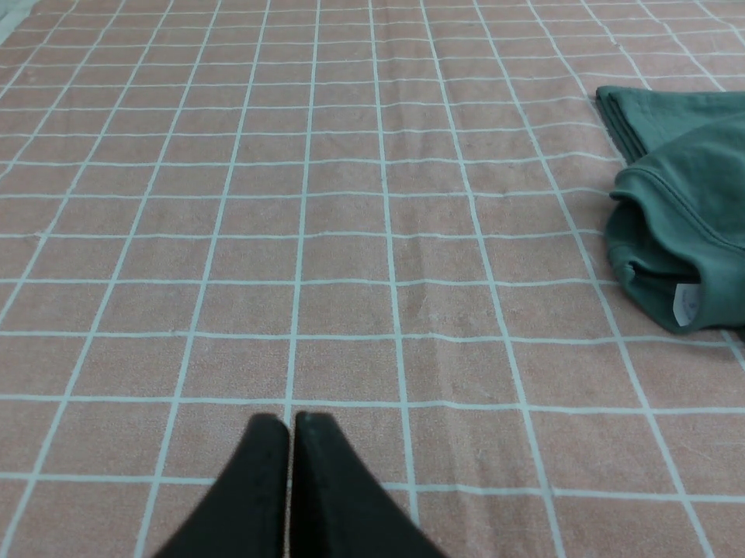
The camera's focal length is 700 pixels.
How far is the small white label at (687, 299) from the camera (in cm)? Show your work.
Actual size ≈ 1.7 cm
Edges: (687, 284), (687, 324)
Size in pixels = 324 - 284 = 40 px
Depth = focal length · actual size / size in pixels = 700 · 1.7 / 40 = 29.8 cm
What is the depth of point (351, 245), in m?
0.359
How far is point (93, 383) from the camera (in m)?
0.295
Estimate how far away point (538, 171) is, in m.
0.406
